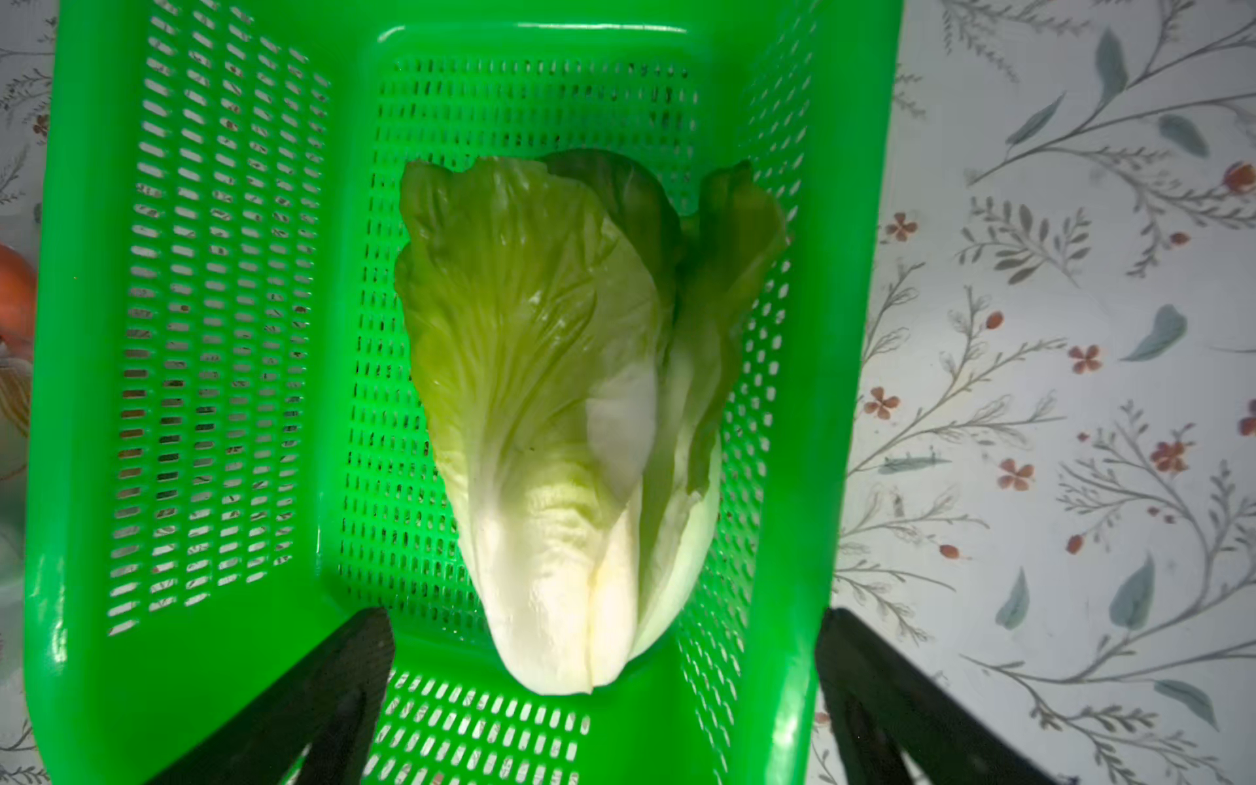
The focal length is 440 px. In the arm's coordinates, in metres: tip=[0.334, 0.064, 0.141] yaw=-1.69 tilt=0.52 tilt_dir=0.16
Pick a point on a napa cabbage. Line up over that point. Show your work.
Napa cabbage: at (564, 408)
Spot straight below the gripper: (622, 559)
Gap right in the picture ≈ -0.016 m
Gap up in the picture ≈ 0.044 m
Picture right, in the arm's axes = (cos(yaw), sin(yaw)) = (cos(-1.69), sin(-1.69)) = (-0.119, -0.993)
Picture up, in the arm's axes = (-sin(yaw), cos(yaw)) = (0.993, -0.119)
Move = gap right × picture right + gap up × picture up = -0.016 × (-0.119, -0.993) + 0.044 × (0.993, -0.119) = (0.046, 0.011) m
New position = tip + move = (0.334, 0.064) + (0.046, 0.011) = (0.380, 0.075) m
Distance to move = √(0.046² + 0.011²) = 0.047 m
Lined up before the move (within 0.02 m)? 0.047 ≥ 0.02, so no
